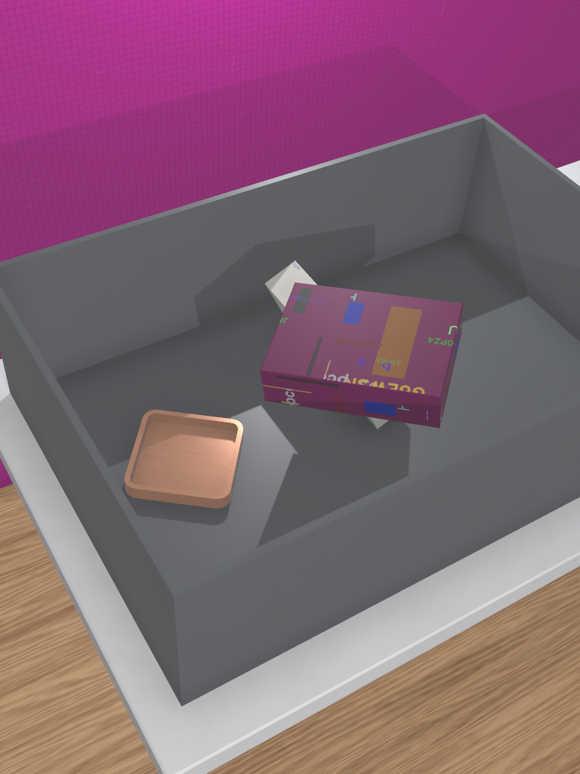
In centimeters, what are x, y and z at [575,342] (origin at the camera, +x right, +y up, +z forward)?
(32.8, 5.1, 112.2)

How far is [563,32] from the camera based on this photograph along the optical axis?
1.683 meters

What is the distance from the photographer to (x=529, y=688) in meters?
1.485

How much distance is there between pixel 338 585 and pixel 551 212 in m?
0.518

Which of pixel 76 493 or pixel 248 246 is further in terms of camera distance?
pixel 248 246

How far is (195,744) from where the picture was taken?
78.2 centimetres

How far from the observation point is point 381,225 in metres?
1.161

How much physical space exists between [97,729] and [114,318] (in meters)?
0.687

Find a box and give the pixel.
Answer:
[364,354]

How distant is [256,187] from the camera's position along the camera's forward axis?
39.99 inches

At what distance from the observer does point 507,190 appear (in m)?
1.139

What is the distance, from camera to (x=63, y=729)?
1407 mm

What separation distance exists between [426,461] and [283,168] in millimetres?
715

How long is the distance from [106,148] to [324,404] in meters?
0.635

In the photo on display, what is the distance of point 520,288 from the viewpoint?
3.878ft

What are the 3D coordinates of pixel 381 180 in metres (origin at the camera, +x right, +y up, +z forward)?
(0.103, 0.234, 1.108)

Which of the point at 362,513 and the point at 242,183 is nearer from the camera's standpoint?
the point at 362,513

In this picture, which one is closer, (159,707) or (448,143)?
(159,707)
